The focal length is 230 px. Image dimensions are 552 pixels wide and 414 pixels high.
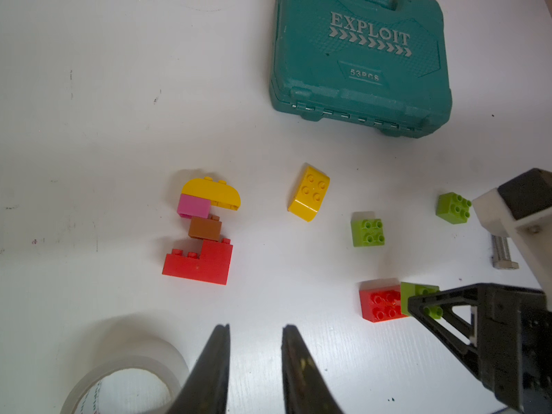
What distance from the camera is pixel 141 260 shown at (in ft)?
0.777

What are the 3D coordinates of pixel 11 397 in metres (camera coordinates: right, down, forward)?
(-0.239, 0.161, 0.188)

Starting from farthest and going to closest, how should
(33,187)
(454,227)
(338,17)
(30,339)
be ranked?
(454,227) → (338,17) → (33,187) → (30,339)

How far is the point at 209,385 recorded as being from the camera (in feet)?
0.205

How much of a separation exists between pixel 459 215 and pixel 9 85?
570 mm

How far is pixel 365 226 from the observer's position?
0.962 feet

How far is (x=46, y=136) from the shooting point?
0.231m

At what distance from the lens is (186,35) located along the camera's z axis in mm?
298

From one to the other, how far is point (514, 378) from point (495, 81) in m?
0.477

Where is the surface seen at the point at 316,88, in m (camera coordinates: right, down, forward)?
(0.045, -0.130, 0.274)

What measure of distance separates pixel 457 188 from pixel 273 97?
0.997 ft

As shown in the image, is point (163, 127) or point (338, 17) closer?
point (163, 127)

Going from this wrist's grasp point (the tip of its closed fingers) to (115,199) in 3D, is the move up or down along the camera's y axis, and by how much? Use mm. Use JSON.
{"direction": "up", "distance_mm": 58}

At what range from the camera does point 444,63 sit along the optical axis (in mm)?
335

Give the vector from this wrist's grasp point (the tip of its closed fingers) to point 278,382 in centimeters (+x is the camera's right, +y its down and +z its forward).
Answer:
(1.0, 12.9, 15.8)

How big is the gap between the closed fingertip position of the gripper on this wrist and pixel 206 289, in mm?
173

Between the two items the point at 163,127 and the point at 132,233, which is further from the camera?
the point at 163,127

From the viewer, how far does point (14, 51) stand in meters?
0.237

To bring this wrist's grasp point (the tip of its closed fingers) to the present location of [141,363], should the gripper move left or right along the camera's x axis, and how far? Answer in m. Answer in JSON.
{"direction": "left", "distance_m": 0.105}

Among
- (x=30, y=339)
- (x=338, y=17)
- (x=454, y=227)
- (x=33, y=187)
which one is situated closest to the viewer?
(x=30, y=339)

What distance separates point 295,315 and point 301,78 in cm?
25.6

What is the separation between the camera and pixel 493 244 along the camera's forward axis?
368mm

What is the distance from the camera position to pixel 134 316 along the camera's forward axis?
0.226 meters

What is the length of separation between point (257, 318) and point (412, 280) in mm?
211

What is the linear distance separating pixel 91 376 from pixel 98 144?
0.213 metres

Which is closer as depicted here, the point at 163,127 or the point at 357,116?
the point at 163,127

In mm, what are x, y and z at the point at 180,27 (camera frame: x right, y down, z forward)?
(-129, -224, 298)
